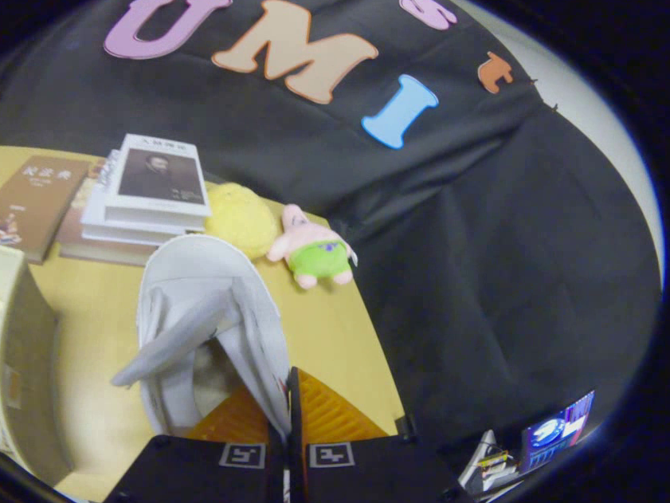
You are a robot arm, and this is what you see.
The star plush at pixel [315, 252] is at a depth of 55.1 centimetres.
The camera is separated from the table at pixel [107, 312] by 25.7 centimetres.
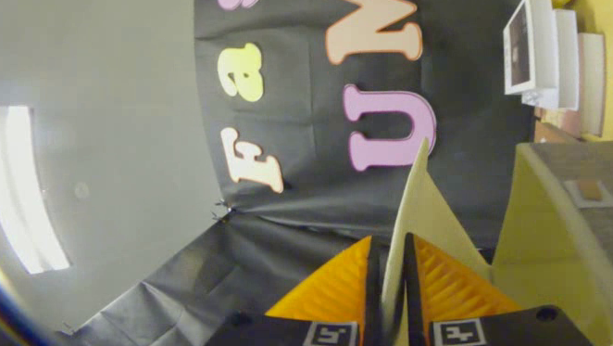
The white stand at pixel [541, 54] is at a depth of 32.0 centimetres.
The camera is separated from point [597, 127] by 29.7 centimetres.
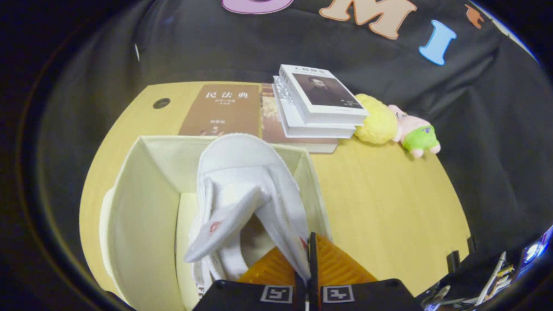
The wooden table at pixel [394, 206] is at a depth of 35.5 centimetres.
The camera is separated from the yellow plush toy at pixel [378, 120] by 42.0 centimetres.
